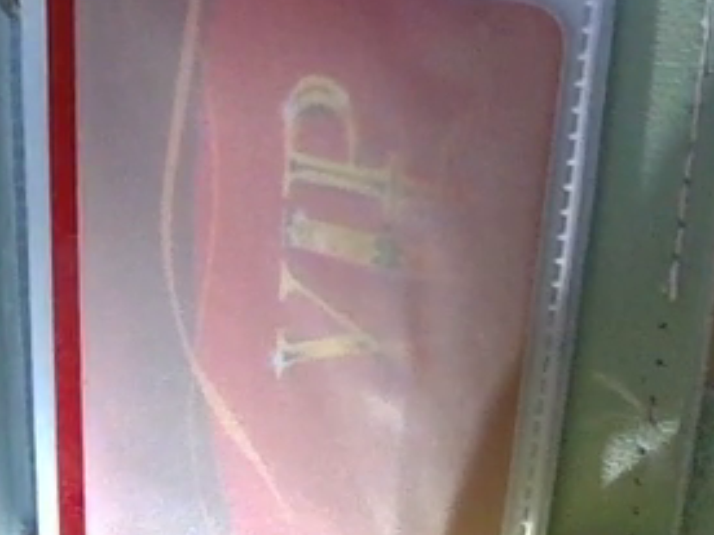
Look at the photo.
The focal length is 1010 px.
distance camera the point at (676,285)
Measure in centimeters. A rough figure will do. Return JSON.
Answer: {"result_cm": 8}
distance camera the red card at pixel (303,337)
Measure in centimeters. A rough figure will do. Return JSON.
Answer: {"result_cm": 10}
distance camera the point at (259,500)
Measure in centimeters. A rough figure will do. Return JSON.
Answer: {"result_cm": 10}
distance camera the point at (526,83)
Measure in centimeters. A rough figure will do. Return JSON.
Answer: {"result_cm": 8}
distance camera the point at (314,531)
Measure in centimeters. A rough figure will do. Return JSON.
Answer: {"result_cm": 10}
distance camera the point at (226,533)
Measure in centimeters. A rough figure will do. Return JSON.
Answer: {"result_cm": 11}
